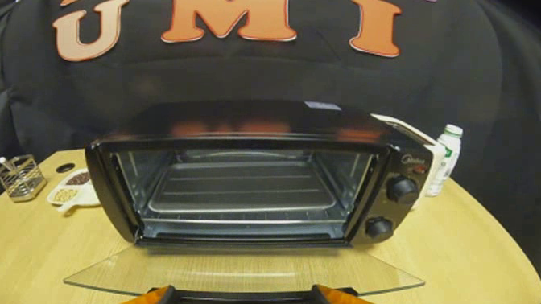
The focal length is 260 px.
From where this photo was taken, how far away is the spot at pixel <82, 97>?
73.7 cm

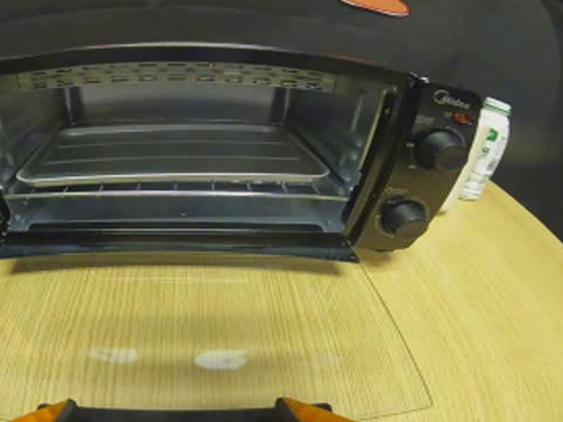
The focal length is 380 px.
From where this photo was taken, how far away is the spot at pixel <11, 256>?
24.1 cm

